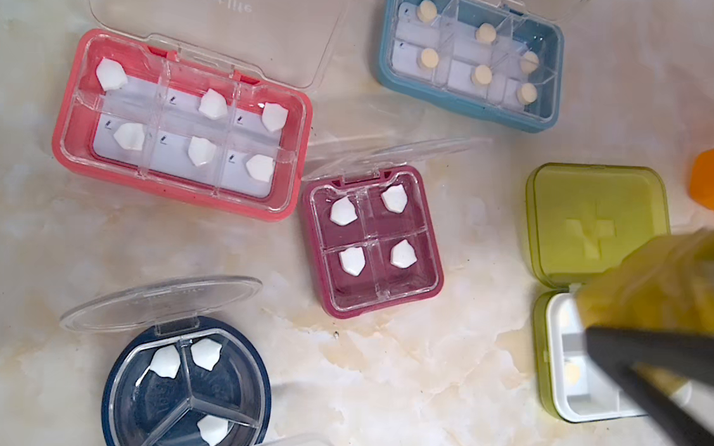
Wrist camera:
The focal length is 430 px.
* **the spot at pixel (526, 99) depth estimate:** 28.2 centimeters
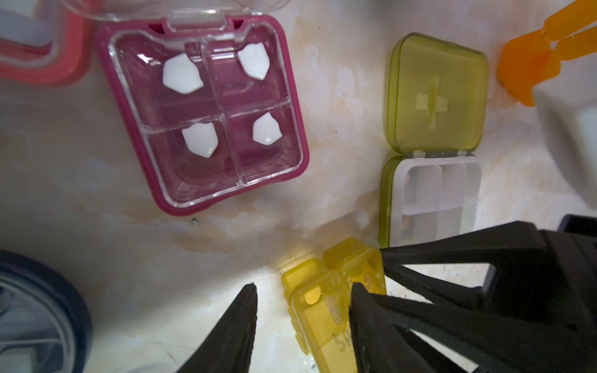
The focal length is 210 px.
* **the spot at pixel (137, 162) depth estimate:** 8.7 centimeters
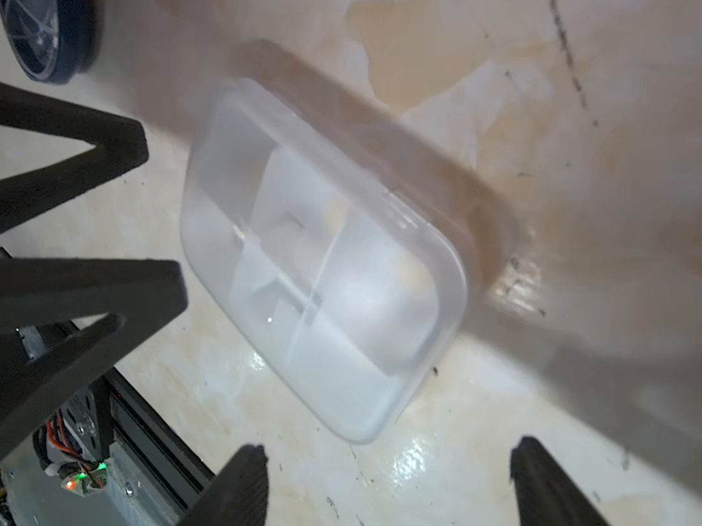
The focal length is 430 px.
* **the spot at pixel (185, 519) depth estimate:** 8.0 centimeters
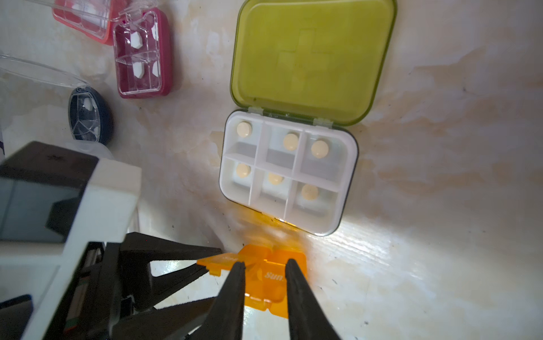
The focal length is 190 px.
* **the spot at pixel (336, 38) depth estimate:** 12.2 centimeters
